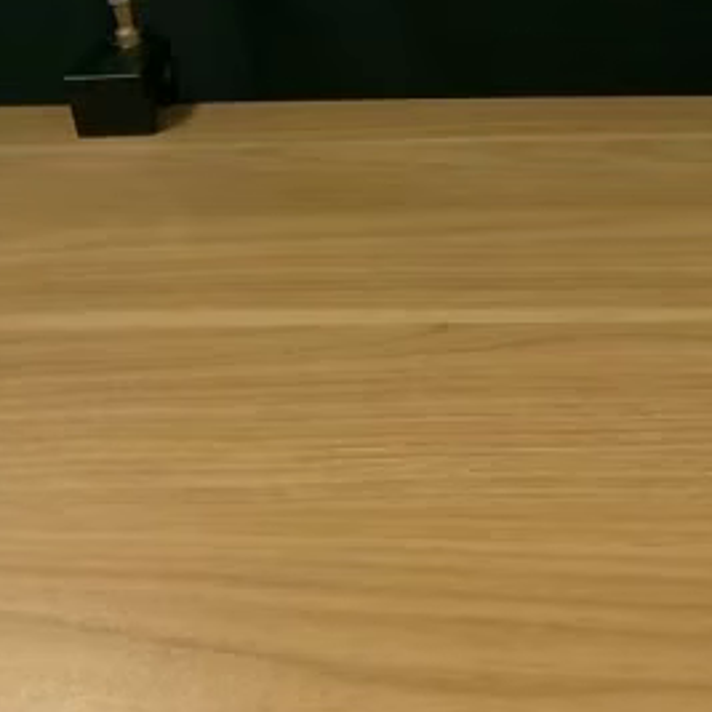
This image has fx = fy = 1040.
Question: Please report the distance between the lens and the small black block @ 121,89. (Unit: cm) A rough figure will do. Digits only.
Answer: 56

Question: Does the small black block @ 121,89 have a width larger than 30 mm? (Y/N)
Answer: Y

